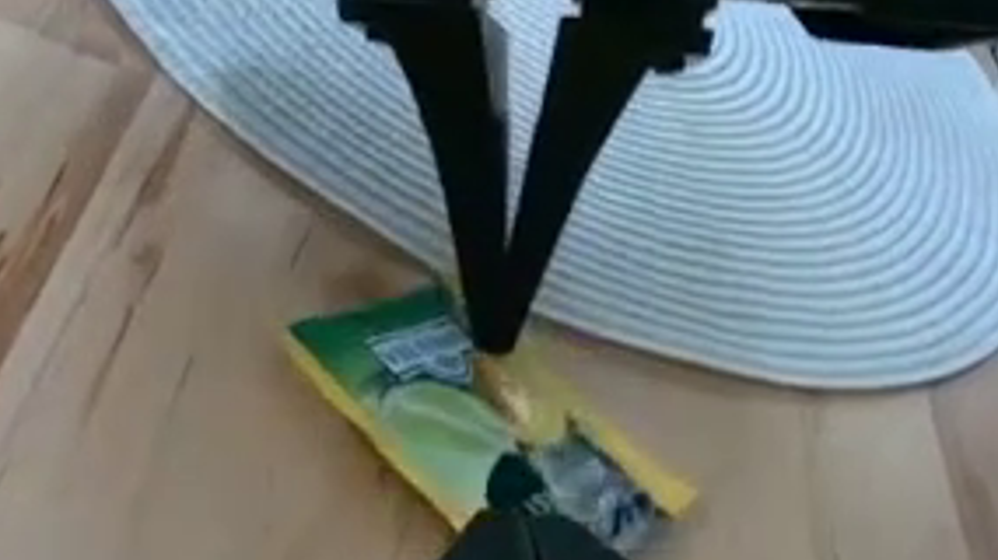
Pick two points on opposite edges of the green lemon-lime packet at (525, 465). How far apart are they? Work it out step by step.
True size ~ 7.5 cm
Edges: (350, 313), (622, 549)
Size in the image = sqrt((622 - 350)**2 + (549 - 313)**2) = 360 px
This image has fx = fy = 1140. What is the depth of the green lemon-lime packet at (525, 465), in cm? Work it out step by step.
Distance = focal length * true size / size in the image = 1140 * 7.5 / 360 = 23.8 cm
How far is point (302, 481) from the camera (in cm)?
21.4
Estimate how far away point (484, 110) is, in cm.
23.5
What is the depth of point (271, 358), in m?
0.230
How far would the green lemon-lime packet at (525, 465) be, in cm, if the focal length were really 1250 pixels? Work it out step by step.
Distance = focal length * true size / size in the image = 1250 * 7.5 / 360 = 26.0 cm
